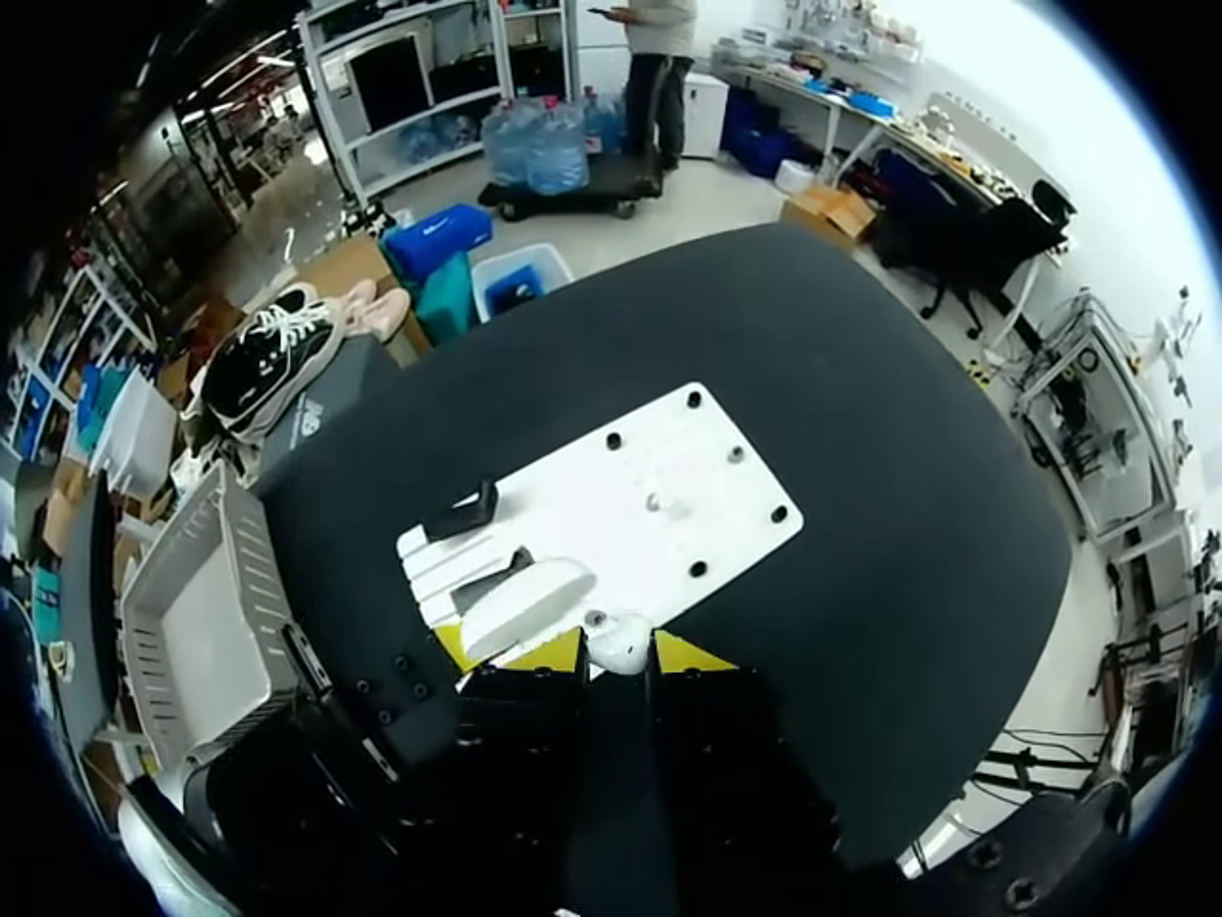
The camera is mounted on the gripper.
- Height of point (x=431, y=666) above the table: 0.163 m
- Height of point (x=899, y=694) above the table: 0.000 m
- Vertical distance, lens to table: 0.301 m
